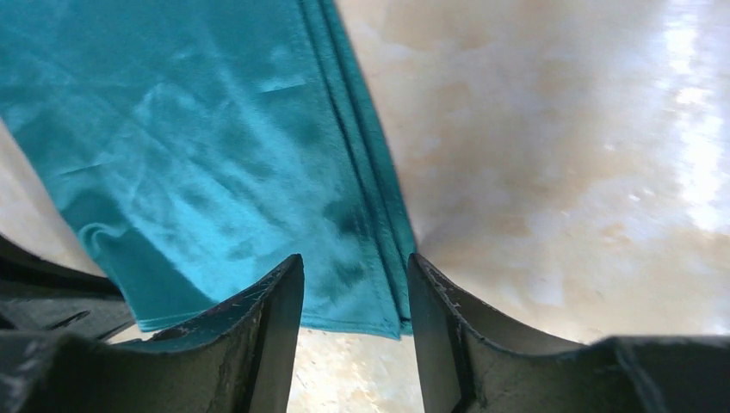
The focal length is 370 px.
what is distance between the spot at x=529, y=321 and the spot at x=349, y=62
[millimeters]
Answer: 117
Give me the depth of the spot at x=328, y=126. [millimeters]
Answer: 142
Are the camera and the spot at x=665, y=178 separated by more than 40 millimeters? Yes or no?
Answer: Yes.
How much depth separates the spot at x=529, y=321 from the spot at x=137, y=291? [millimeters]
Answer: 106
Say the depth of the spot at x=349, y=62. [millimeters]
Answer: 130
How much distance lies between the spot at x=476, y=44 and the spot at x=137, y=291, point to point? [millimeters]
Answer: 254
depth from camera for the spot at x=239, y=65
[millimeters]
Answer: 151
